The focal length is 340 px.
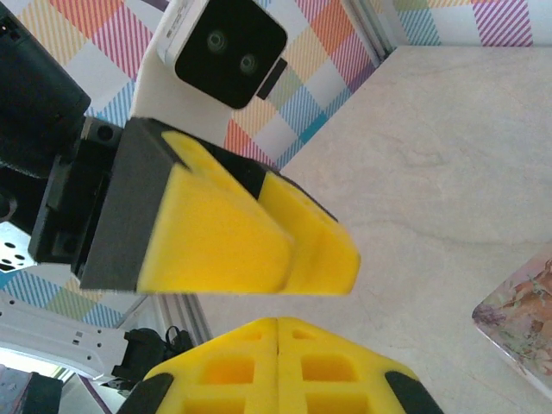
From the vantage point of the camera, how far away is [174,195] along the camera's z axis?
0.085 metres

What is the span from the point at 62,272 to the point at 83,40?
464mm

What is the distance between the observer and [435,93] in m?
0.601

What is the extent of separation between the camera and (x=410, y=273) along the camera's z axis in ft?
1.433

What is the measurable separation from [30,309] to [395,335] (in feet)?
1.461

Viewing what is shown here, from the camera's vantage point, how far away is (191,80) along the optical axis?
14.1 cm

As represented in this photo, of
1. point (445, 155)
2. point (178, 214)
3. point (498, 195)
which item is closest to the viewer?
point (178, 214)

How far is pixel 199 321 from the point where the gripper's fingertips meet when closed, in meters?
0.594

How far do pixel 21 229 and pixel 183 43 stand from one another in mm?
151

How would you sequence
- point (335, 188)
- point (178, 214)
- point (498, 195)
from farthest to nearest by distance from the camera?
point (335, 188) → point (498, 195) → point (178, 214)

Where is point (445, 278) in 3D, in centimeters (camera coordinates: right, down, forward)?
(21.0, 8.4, 40.7)

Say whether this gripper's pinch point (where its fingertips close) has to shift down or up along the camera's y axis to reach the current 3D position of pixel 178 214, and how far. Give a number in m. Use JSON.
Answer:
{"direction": "up", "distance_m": 0.034}

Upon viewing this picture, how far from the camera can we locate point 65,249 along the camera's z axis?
13.1cm

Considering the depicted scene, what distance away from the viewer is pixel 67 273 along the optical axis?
2.380ft

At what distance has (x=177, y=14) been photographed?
0.136 metres

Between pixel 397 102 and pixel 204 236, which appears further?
pixel 397 102

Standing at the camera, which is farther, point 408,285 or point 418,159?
point 418,159

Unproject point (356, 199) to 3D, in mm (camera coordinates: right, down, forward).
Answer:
(143, -14, 572)

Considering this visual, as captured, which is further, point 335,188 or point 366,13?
point 366,13

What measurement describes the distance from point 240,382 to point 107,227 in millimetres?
64

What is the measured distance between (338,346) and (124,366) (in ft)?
1.567

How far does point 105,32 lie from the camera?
0.585 m

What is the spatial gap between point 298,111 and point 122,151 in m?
0.736

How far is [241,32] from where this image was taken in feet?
0.456

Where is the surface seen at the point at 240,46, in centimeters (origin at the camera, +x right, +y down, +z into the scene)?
(-1.3, -6.8, 14.2)

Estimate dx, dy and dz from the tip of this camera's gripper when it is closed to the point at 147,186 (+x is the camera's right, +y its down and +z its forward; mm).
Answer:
(-36, -41, 1)

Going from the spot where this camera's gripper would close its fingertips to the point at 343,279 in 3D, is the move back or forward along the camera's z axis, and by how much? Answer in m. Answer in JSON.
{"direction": "forward", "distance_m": 0.026}
